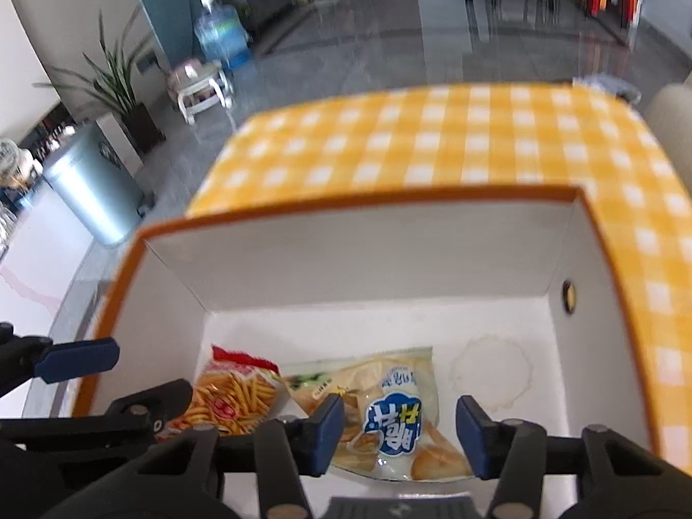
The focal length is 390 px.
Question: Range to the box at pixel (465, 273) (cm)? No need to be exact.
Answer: About 26 cm.

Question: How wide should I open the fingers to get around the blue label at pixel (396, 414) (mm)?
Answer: About 28 mm.

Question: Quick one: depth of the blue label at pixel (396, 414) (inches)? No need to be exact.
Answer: About 8 in.

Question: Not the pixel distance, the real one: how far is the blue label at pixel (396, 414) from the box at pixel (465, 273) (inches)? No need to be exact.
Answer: About 4 in.

